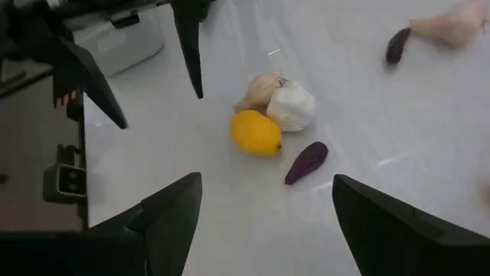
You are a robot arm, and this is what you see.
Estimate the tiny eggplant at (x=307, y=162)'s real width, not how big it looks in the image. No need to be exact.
23 millimeters
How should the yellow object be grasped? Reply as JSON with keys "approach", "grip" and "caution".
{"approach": "from the side facing away from the bulbs touching it", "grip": "close gently around its rounded middle", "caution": "avoid knocking the neighbouring bulbs"}
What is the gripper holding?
Nothing; it's open and empty.
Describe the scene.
A pale tabletop holds a small cluster of a yellow fruit-like item and whitish bulbs, with a dark purple, elongated item nearby. Another dark item and a beige bulb lie near the upper right. Black gripper fingers show at the bottom, and other dark robotic parts reach in from the upper left.
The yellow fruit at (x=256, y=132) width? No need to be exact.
61 millimeters
